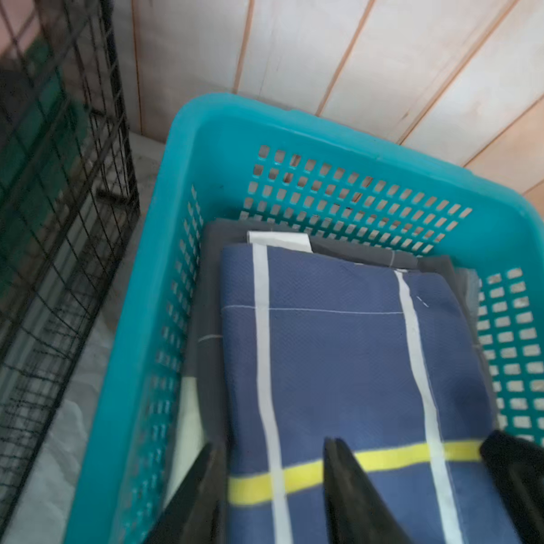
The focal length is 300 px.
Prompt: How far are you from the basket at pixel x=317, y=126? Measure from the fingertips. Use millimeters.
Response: 148 mm

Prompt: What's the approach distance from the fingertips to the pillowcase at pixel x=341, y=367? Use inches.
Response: 2.4 in

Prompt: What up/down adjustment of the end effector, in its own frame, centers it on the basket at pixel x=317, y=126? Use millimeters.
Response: 81 mm up

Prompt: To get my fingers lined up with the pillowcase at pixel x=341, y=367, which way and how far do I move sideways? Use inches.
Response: 1.4 in right

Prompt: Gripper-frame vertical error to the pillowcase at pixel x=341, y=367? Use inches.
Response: 1.0 in down

